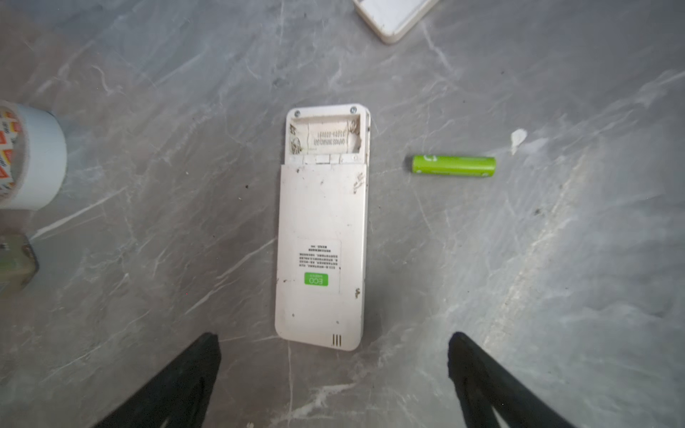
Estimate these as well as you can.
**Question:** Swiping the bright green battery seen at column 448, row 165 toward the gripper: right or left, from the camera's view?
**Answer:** left

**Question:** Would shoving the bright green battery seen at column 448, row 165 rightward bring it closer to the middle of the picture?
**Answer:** no

